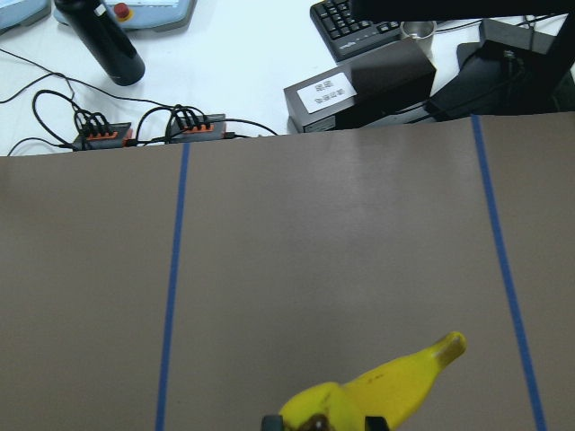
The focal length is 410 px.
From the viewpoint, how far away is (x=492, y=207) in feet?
1.654

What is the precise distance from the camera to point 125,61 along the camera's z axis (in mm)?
757

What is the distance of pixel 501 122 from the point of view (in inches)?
21.46

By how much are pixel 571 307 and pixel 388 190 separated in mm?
238

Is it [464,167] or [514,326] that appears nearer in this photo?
[514,326]

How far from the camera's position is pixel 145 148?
606 millimetres

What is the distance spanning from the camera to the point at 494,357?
442 mm

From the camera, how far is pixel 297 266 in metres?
0.510

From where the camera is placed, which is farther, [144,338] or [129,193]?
[129,193]

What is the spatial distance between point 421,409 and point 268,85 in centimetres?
56.7

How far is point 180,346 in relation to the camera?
491 mm

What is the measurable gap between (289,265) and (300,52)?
0.446 m

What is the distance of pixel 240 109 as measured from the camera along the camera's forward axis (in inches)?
28.96

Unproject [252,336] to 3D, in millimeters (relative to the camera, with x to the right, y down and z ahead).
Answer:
(-41, 143, 485)

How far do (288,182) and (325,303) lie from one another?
16.7cm

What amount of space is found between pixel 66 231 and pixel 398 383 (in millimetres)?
520

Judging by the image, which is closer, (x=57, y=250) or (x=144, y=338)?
(x=144, y=338)

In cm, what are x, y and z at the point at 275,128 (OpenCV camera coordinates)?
(-2.1, -14.6, 71.1)

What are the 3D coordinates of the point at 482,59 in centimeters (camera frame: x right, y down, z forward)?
(30.9, -24.6, 65.8)

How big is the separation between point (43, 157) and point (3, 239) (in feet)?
0.434

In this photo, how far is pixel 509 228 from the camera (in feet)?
1.614

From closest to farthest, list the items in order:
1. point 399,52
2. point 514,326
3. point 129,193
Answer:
point 514,326
point 129,193
point 399,52

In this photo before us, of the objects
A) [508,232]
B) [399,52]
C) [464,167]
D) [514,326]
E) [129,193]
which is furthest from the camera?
[399,52]
